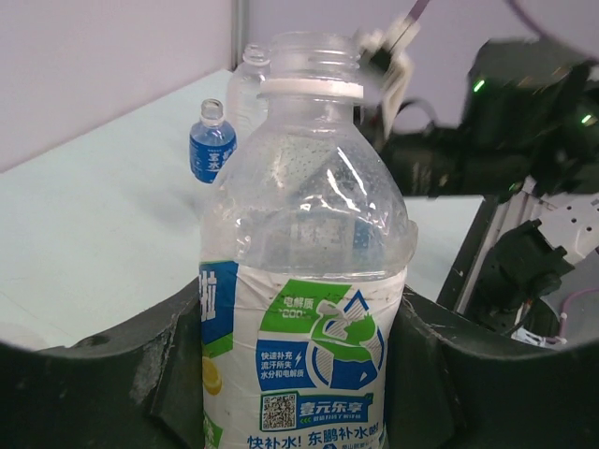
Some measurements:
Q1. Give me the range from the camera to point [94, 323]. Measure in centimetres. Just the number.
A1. 46.6

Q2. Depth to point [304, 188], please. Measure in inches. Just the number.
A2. 3.7

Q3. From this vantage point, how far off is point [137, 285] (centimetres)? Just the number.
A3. 50.8

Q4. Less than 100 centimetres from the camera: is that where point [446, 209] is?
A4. yep

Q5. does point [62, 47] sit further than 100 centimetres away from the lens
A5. nope

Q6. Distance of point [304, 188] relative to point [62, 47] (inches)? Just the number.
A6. 27.4

